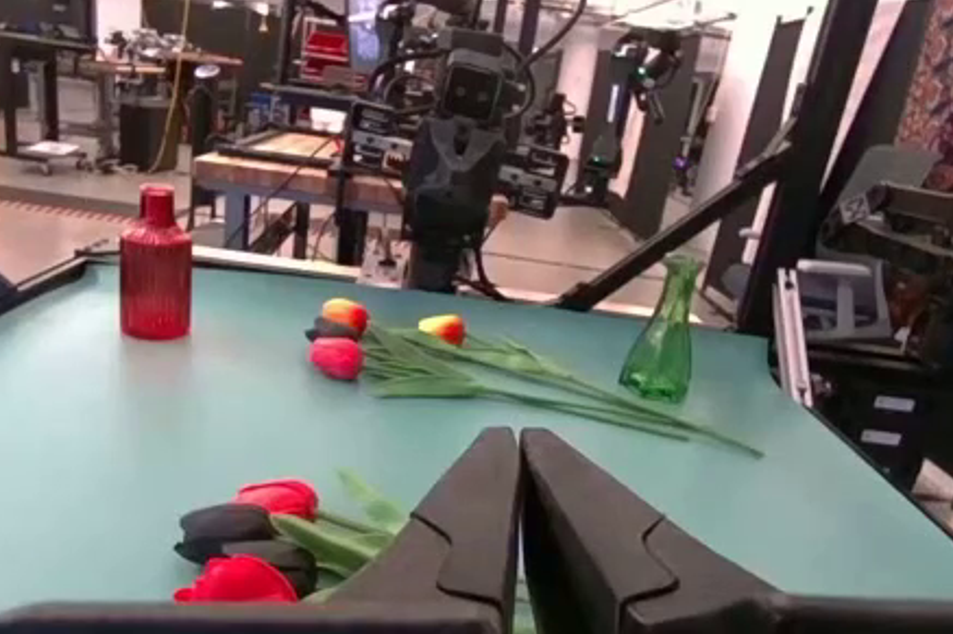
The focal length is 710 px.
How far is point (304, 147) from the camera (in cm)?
212.6
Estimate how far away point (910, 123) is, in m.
2.787
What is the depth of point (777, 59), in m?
4.027
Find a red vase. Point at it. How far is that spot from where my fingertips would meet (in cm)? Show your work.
Where the fingertips would meet: pixel (523, 465), depth ≈ 11.0 cm
Red vase: pixel (153, 264), depth ≈ 58.6 cm
Ahead = object depth - fingertip depth = 58.6 - 11.0 = 47.6 cm
Right of the fingertips ≈ -26.3 cm
Down from the fingertips ≈ -8.3 cm
Distance = √(ahead² + right² + down²) = √(47.6² + (-26.3)² + (-8.3)²) = 55.0 cm
